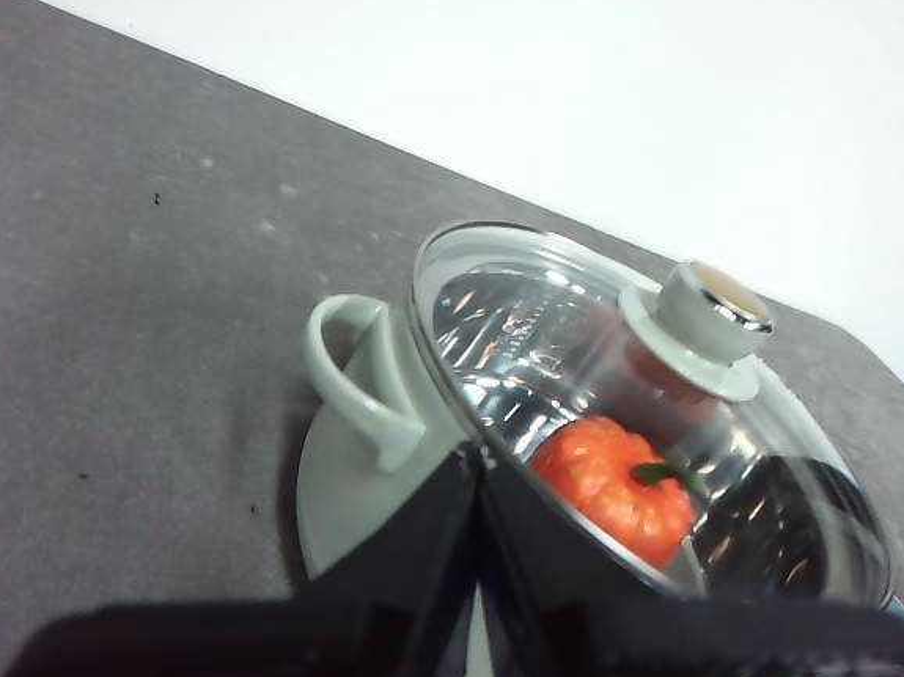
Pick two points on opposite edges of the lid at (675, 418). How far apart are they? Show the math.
Physical size ≈ 24.3 cm
Edges: (451, 229), (886, 597)
Size in the image = √((886 - 451)² + (597 - 229)²) = 570 px
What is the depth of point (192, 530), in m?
0.31
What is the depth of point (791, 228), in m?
1.01
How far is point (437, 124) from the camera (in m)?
0.80
